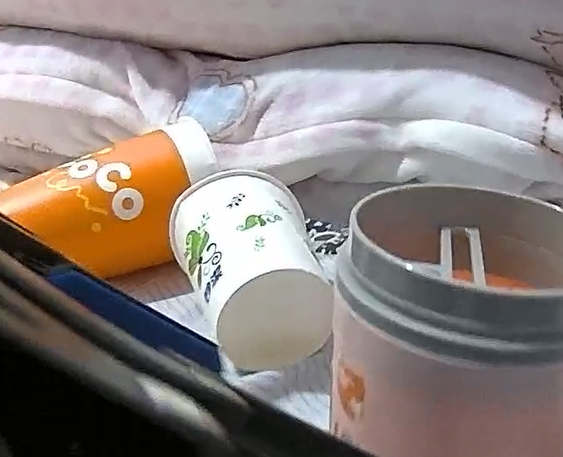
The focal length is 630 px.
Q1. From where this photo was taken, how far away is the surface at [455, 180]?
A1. Looks like 370 millimetres.

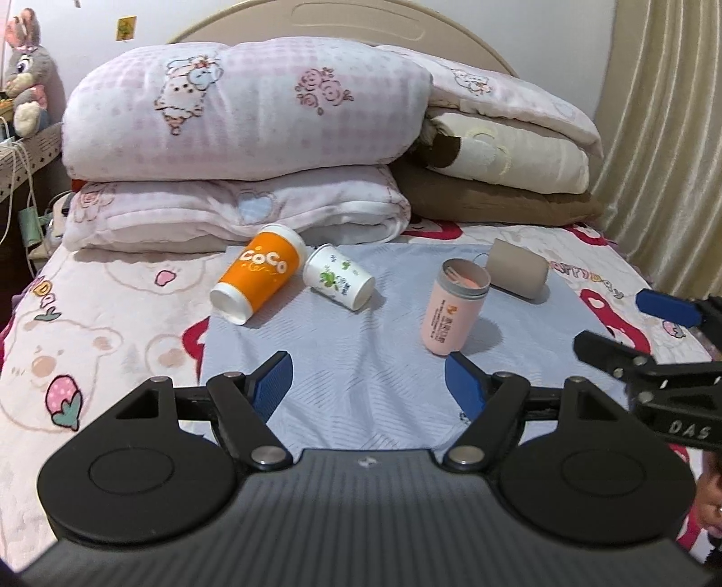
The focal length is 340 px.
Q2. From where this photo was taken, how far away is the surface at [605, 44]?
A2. Looks like 893 millimetres.

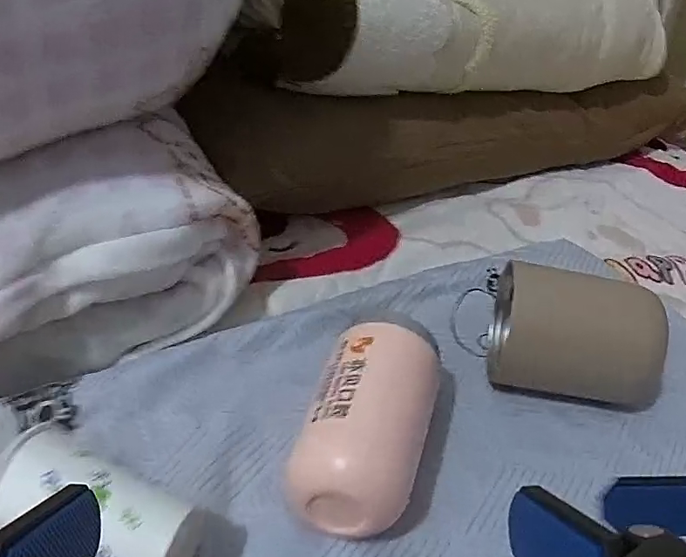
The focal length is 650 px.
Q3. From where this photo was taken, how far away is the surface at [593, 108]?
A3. Looks like 679 millimetres.

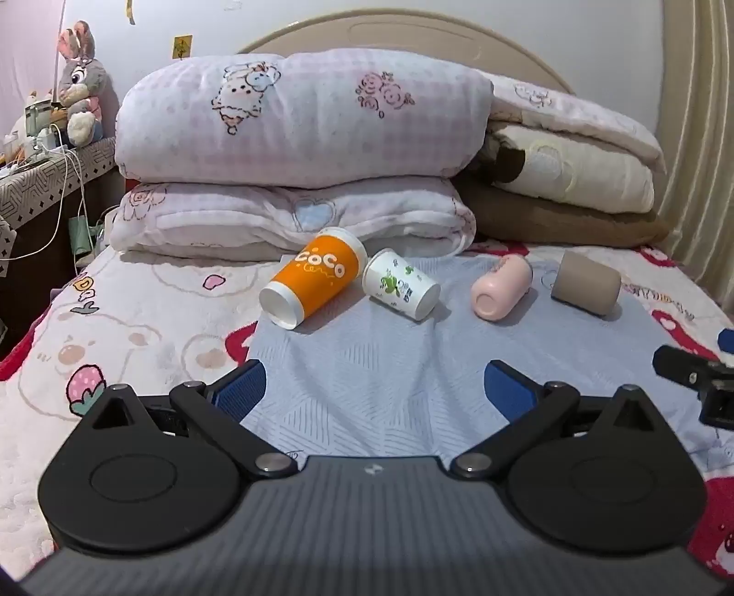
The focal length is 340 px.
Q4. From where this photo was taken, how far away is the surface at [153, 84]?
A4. Looks like 395 millimetres.

